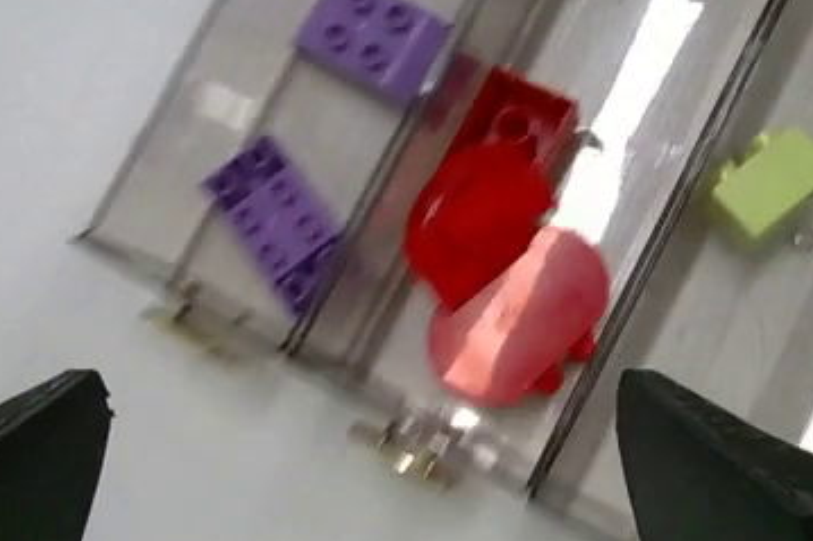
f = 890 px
Is the red lego at [481, 207] rightward of where the gripper currently is? Format: JSON

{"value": true}

How much more forward travel do the fingers need to be level with the red lego at [481, 207] in centimetres? Format: JSON

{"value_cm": 11.7}

